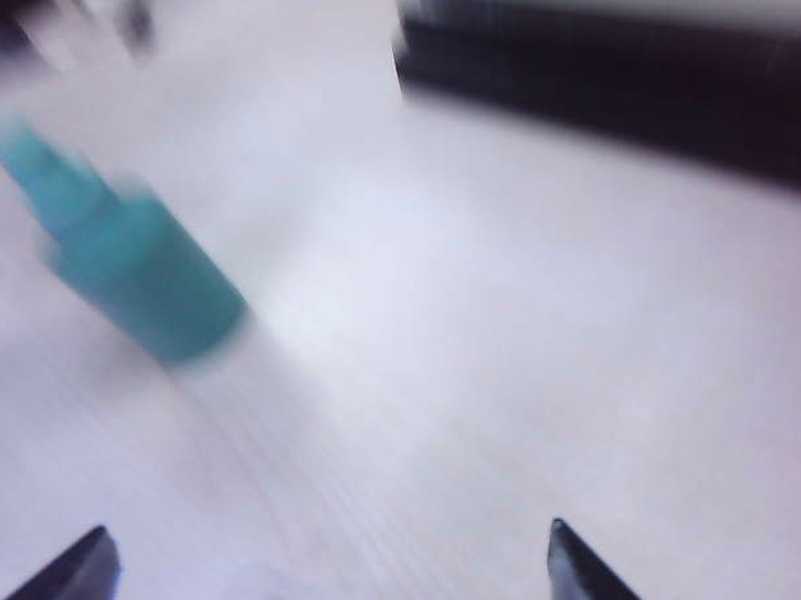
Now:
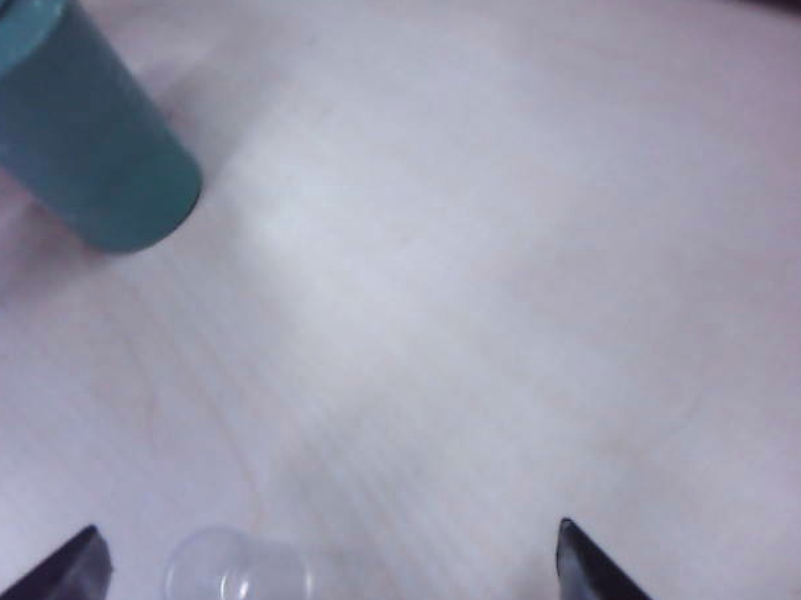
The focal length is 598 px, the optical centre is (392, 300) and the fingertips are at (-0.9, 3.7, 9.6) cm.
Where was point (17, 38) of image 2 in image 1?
[129, 244]
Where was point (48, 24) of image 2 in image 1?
[152, 231]
